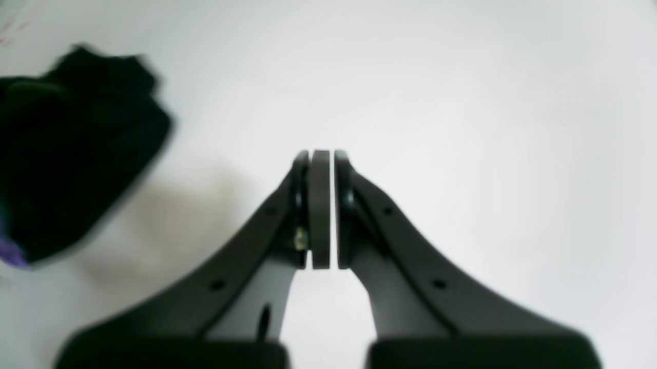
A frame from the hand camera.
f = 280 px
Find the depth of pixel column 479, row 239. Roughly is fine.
That's 24 cm.
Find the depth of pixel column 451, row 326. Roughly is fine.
That's 5 cm.
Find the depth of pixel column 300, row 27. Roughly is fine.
That's 34 cm.
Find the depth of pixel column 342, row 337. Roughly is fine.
That's 22 cm.
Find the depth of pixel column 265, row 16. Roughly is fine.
That's 35 cm.
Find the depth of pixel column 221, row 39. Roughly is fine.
That's 35 cm.
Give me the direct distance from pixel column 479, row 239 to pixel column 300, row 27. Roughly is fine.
Estimated: 31 cm.
